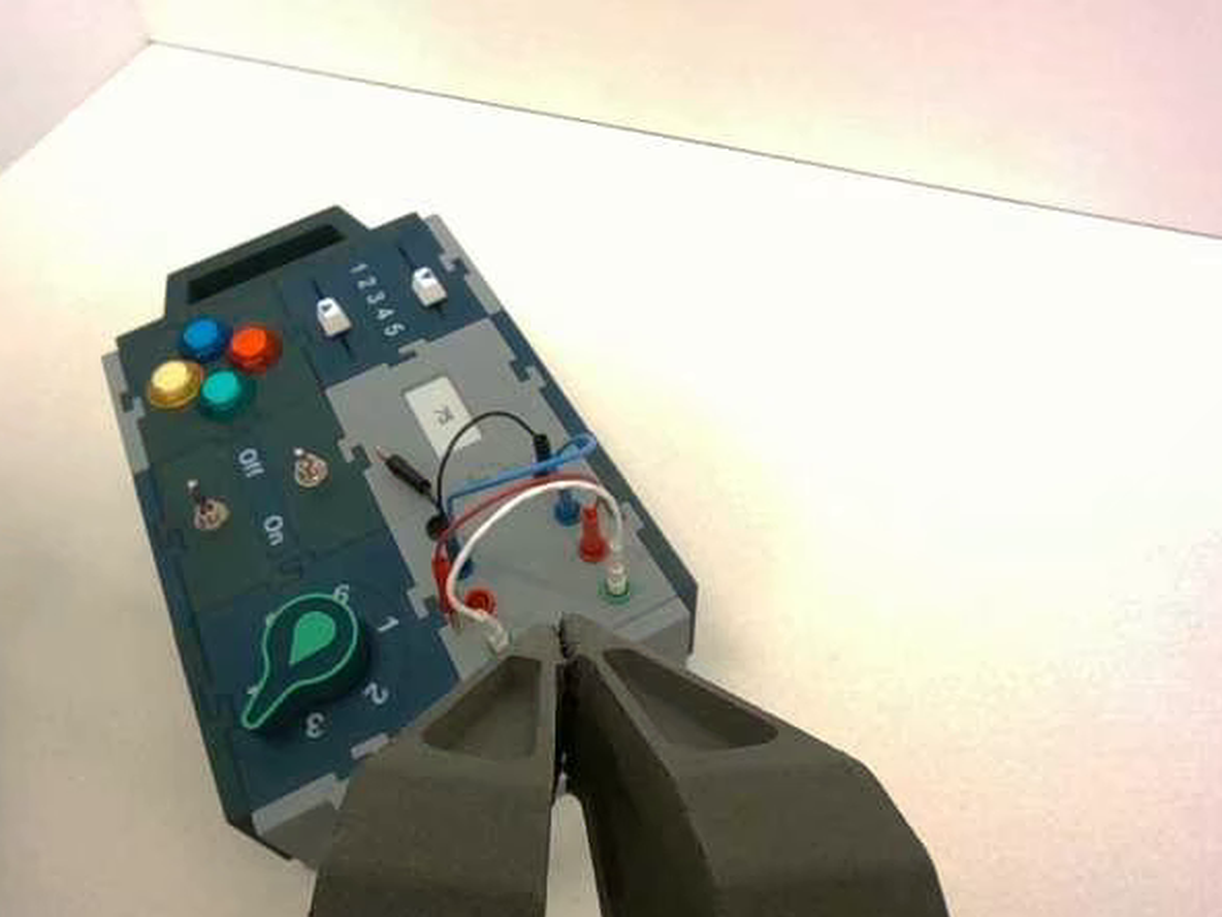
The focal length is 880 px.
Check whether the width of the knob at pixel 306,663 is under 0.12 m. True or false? True
